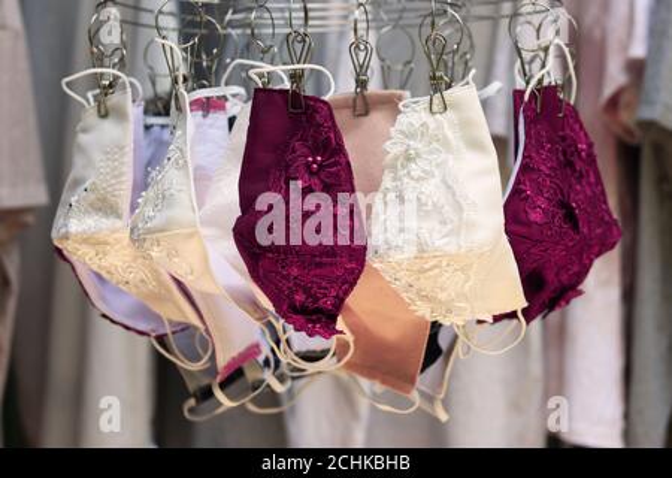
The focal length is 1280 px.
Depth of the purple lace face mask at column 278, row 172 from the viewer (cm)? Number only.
99.8
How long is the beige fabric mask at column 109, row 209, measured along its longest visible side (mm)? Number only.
227
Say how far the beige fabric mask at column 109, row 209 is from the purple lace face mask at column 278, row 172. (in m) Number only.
0.169
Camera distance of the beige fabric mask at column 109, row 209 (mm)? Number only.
1079
